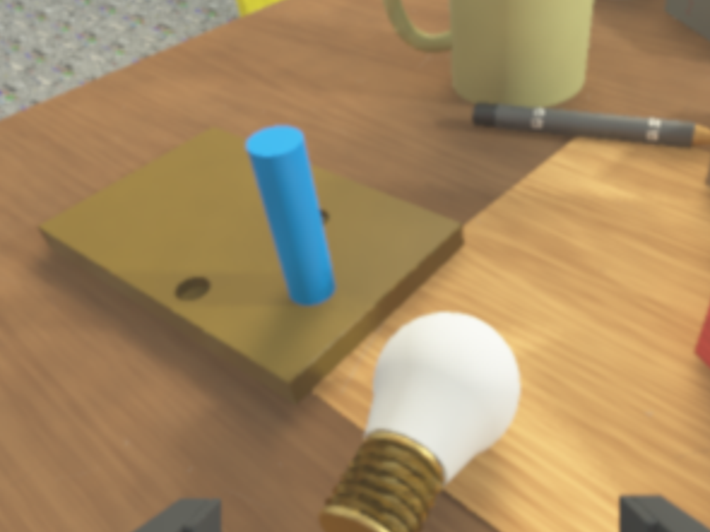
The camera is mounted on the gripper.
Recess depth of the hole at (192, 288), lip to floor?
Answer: 0.5 cm
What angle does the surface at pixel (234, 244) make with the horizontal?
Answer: 0 degrees
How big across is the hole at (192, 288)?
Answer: 1.4 cm
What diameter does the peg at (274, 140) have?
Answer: 1.8 cm
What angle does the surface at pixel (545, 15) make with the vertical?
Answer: 0 degrees
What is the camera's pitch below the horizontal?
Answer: 40 degrees
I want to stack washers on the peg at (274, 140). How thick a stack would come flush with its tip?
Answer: 6.4 cm
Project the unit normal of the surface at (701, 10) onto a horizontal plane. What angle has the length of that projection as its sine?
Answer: 90 degrees
